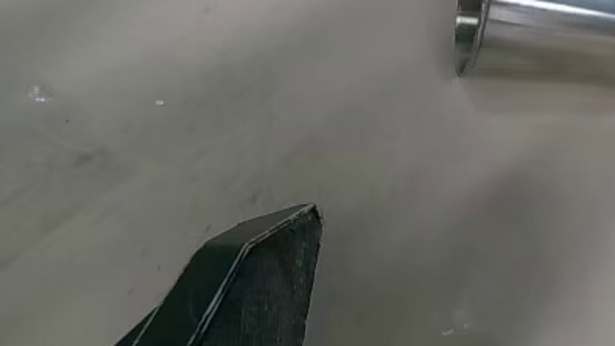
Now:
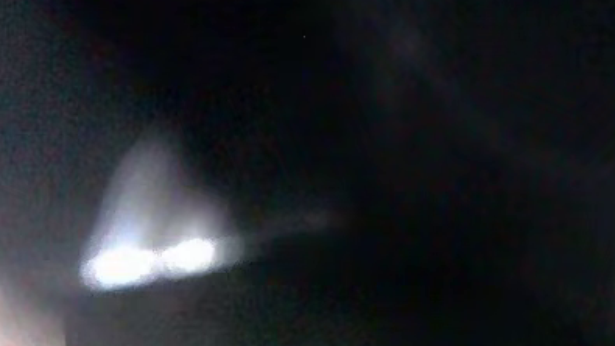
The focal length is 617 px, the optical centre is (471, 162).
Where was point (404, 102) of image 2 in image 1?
out of view
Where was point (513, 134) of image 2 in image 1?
out of view
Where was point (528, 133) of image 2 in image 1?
out of view
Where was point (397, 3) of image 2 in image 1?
out of view
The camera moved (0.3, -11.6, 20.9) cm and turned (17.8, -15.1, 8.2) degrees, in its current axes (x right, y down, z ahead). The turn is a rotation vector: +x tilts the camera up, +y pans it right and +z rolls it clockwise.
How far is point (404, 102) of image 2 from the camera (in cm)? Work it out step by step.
Match in image 1: out of view, so can't triangulate
Estimated depth ≈ 7.2 cm
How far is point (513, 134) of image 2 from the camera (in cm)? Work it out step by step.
Match in image 1: out of view, so can't triangulate
Estimated depth ≈ 7.4 cm
